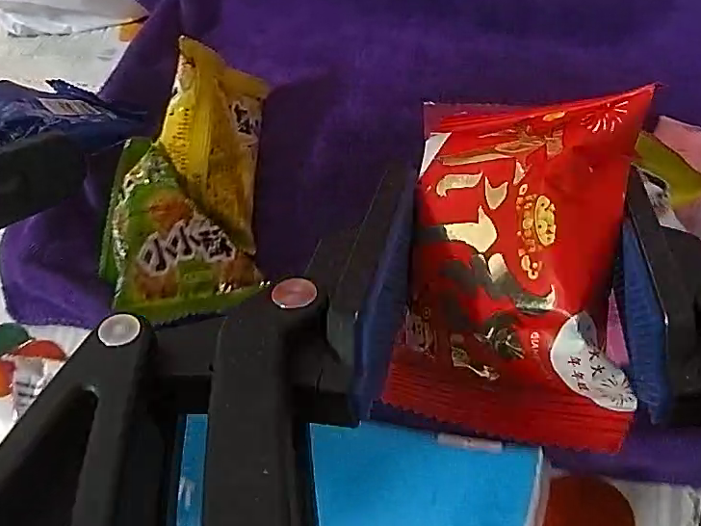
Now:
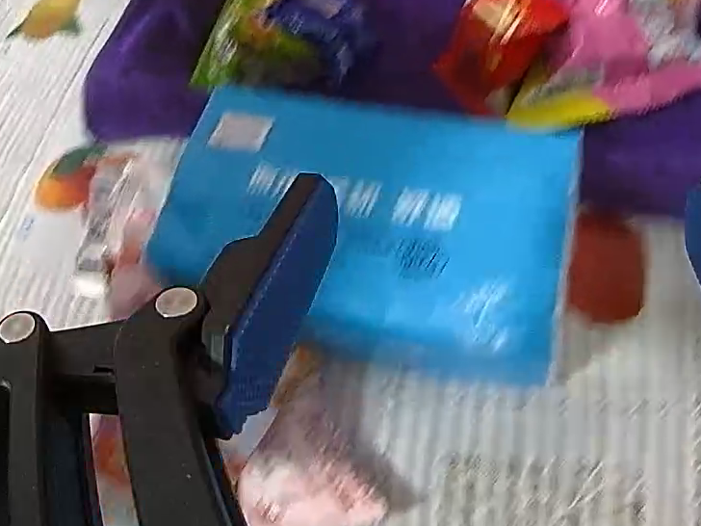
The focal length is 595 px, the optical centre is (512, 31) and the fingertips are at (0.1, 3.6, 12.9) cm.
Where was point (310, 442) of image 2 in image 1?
out of view
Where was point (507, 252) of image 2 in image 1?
out of view
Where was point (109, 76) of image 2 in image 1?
[14, 265]
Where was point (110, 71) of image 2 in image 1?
[17, 252]
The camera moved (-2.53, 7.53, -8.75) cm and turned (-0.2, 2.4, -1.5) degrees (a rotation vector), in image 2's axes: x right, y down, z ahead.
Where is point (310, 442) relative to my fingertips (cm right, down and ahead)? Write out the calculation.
In image 1: out of view, so can't triangulate
Estimated depth ≈ 16.9 cm
Right of the camera ≈ -7.4 cm
Down from the camera ≈ 14.9 cm
Offset = (right, down, depth) - fingertips = (-7.4, 14.9, 16.9) - (0.1, 3.6, 12.9) = (-7.5, 11.3, 4.0) cm
Between the fingers? no
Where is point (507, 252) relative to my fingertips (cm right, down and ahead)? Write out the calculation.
In image 1: out of view, so can't triangulate
Estimated depth ≈ 18.3 cm
Right of the camera ≈ -0.2 cm
Down from the camera ≈ 7.2 cm
Offset = (right, down, depth) - fingertips = (-0.2, 7.2, 18.3) - (0.1, 3.6, 12.9) = (-0.3, 3.6, 5.4) cm
Between the fingers? no
